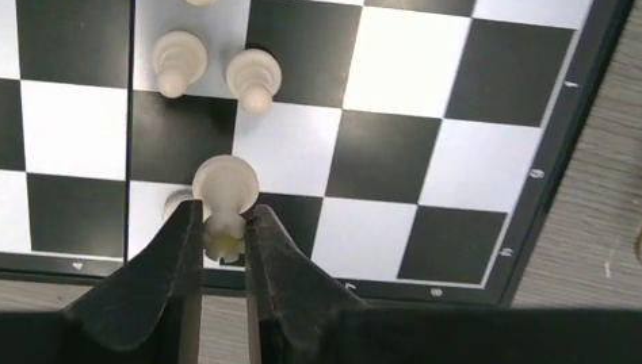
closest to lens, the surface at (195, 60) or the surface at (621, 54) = the surface at (195, 60)
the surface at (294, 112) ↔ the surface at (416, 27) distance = 4 cm
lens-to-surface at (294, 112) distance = 18 cm
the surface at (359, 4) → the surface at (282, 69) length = 3 cm
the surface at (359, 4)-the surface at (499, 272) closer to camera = the surface at (359, 4)
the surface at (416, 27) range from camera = 17 cm
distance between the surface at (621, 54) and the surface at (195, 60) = 14 cm
